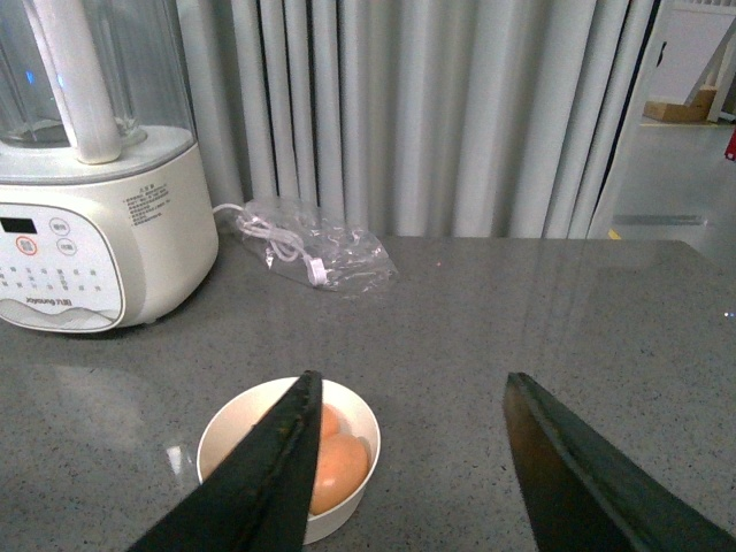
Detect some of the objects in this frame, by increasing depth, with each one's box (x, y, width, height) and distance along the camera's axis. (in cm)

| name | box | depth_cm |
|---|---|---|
| brown egg | [309, 434, 60, 81] | 29.0 |
| white bowl | [197, 377, 184, 167] | 32.4 |
| clear plastic bag | [215, 198, 183, 96] | 59.2 |
| white power cable | [213, 204, 114, 82] | 59.7 |
| white curtain | [177, 0, 482, 238] | 61.1 |

